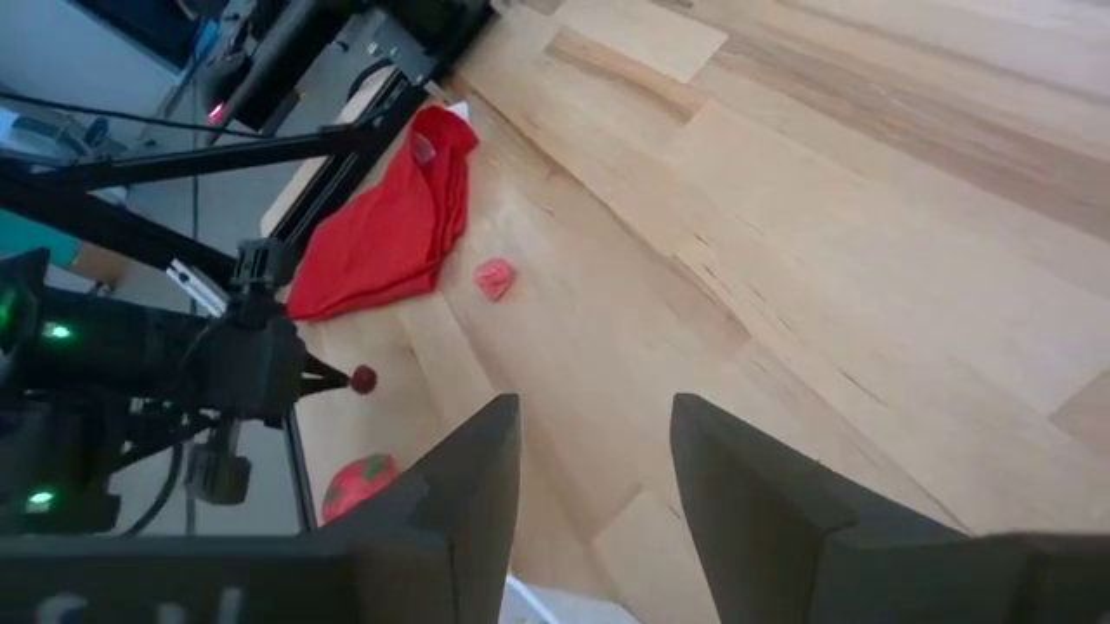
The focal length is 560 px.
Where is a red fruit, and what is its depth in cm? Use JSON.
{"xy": [365, 477], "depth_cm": 36.5}
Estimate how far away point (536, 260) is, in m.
0.403
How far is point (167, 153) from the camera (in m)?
0.541
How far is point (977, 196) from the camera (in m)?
0.242
